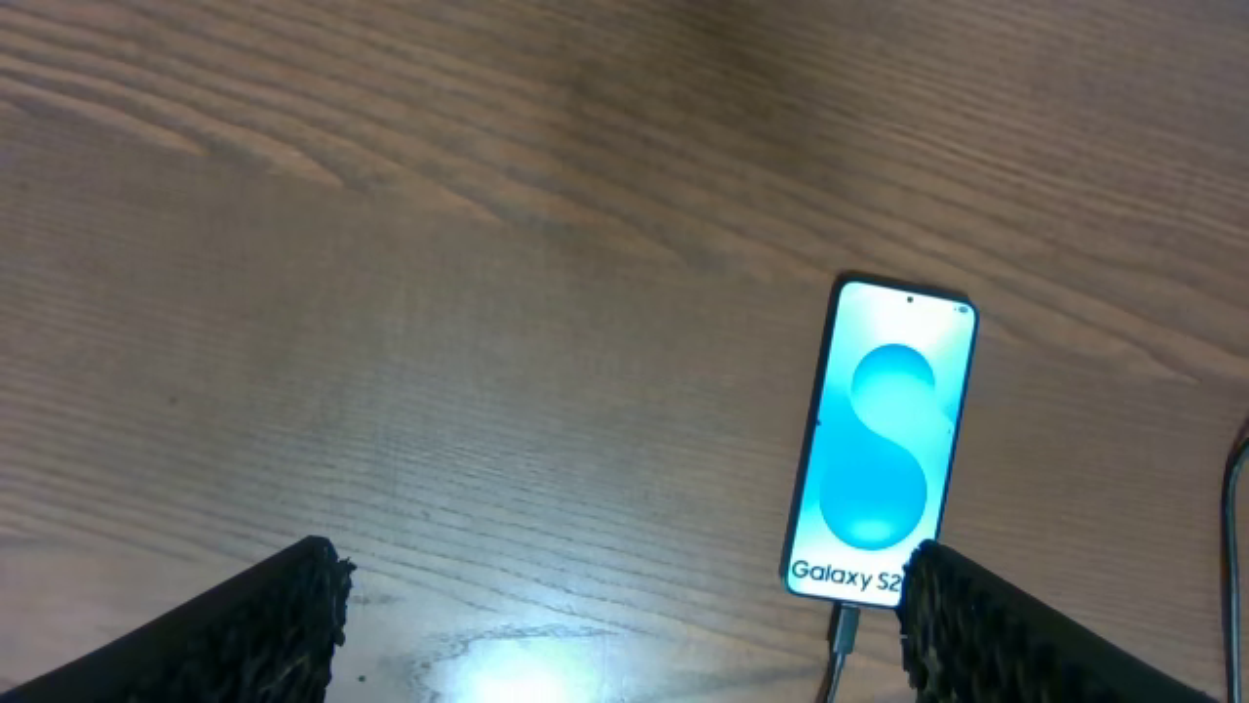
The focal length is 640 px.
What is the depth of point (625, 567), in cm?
30.4
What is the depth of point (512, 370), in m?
0.296
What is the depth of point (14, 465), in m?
0.273
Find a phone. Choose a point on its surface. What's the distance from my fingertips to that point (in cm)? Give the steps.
Where the fingertips would meet: at (622, 577), depth ≈ 9.5 cm
Phone: at (900, 325), depth ≈ 30.8 cm
Ahead = object depth - fingertip depth = 30.8 - 9.5 = 21.3 cm
Right of the fingertips ≈ 13.3 cm
Down from the fingertips ≈ -4.7 cm
Straight-line distance = sqrt(ahead^2 + right^2 + down^2) = sqrt(21.3^2 + 13.3^2 + (-4.7)^2) = 25.5 cm
